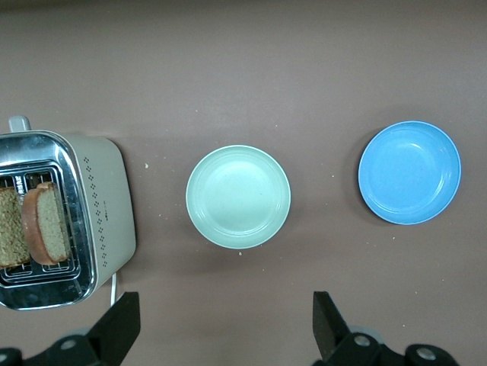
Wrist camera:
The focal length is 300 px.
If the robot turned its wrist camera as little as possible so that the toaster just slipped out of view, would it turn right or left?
Right.
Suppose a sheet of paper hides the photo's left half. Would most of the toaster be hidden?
Yes.
